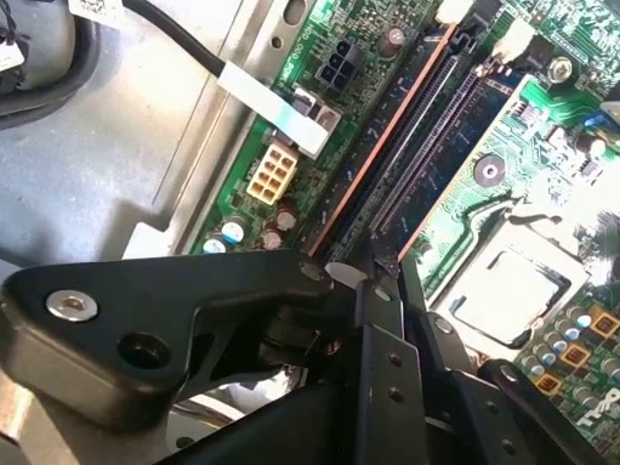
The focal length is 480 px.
Any idea how wide the white connector at [272, 174] is? Answer in millimeters. Format: JSON
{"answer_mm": 11}

I'm curious how long the white connector at [272, 174] is. Answer in millimeters. Format: JSON
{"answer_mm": 20}

Distance from the long black memory sockets at [445, 115] to the white connector at [272, 174]? Answer in millimeters. Format: JSON
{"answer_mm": 60}

